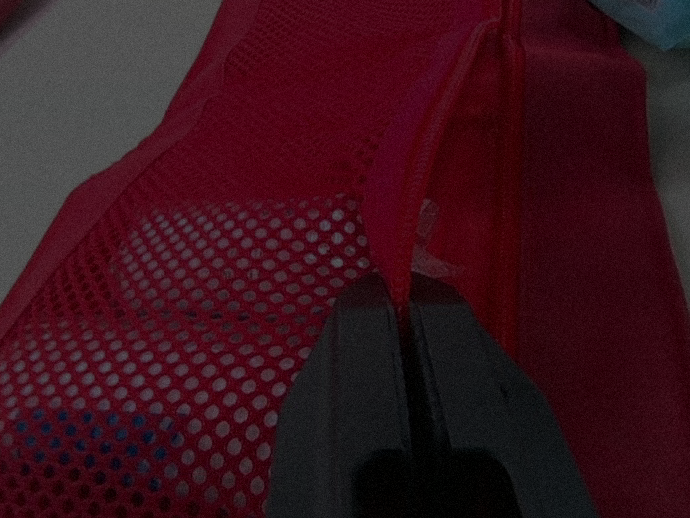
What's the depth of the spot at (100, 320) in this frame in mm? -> 124 millimeters.
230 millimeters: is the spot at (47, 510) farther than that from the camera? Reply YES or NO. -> NO.
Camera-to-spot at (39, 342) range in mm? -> 126 millimeters.
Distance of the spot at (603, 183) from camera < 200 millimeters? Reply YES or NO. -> YES.
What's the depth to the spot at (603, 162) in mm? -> 144 millimeters.
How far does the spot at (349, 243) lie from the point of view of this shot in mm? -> 117 millimeters.
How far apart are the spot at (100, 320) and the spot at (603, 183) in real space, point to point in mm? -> 133 millimeters.
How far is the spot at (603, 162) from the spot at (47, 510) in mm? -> 154 millimeters.
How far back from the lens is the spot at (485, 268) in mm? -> 121 millimeters.
